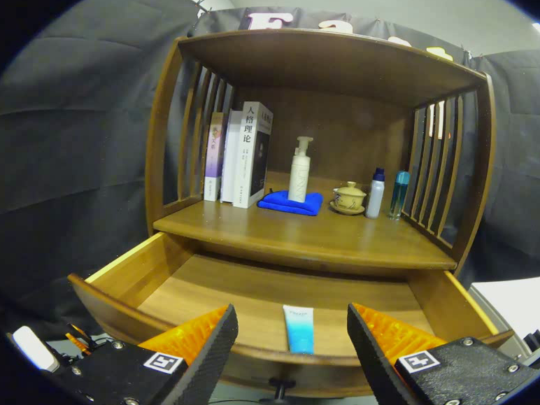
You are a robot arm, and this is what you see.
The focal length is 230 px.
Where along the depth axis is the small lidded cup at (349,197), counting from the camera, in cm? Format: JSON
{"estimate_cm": 50.7}

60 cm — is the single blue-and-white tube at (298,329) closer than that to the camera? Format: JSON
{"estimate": true}

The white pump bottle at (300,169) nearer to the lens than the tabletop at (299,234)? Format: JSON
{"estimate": false}

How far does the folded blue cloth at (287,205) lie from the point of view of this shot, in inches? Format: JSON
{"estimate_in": 20.1}

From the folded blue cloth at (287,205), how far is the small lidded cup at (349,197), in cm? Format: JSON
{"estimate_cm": 14.6}

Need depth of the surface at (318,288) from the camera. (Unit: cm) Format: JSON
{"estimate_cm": 37.8}

